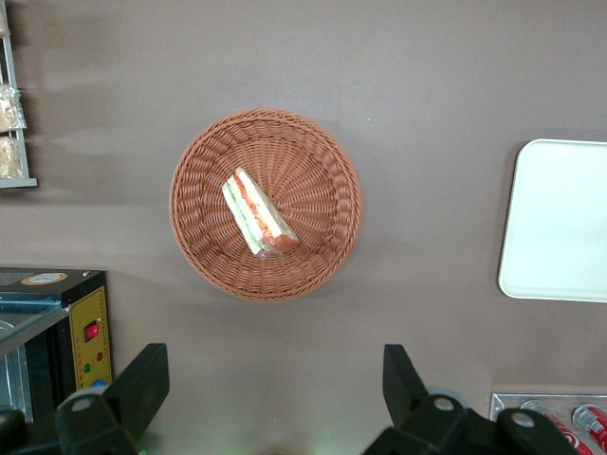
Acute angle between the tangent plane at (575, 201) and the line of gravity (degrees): 89
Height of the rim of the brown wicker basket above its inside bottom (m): 0.041
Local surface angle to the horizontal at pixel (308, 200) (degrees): 2
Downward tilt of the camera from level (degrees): 80
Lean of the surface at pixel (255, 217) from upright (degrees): 49
